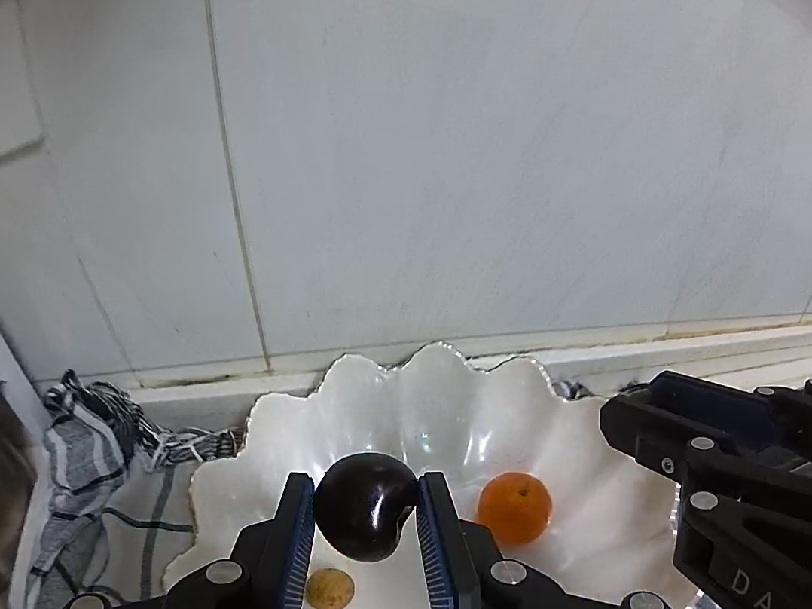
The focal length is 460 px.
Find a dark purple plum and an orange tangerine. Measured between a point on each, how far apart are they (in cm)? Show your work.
Dark purple plum: at (363, 517), depth ≈ 11.2 cm
Orange tangerine: at (515, 508), depth ≈ 25.2 cm
Offset in the image plane ≈ 9.9 cm
Depth offset = 25.2 - 11.2 = 14.0 cm
Distance = √(offset in the image plane² + depth offset²) = √(9.9² + 14.0²) = 17.1 cm
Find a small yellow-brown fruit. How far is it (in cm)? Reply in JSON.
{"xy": [329, 591], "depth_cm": 23.5}
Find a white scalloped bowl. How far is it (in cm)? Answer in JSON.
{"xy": [596, 579], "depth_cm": 23.5}
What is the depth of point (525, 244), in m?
0.283
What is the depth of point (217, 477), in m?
0.245
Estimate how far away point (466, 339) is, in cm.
33.4
